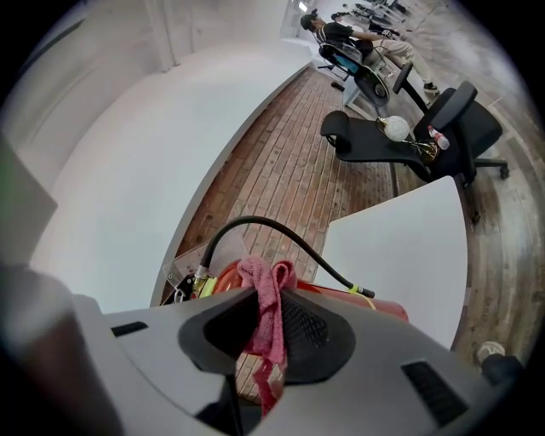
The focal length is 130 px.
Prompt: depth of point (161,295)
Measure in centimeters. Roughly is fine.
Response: About 45 cm.

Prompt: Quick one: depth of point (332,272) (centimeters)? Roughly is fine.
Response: About 24 cm from the camera.

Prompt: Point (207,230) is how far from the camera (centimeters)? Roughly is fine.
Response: Depth: 61 cm.

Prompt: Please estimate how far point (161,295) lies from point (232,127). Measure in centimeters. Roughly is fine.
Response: Somewhere around 92 cm.

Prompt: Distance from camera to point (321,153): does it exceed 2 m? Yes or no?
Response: No.

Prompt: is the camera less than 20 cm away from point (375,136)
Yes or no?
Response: No.

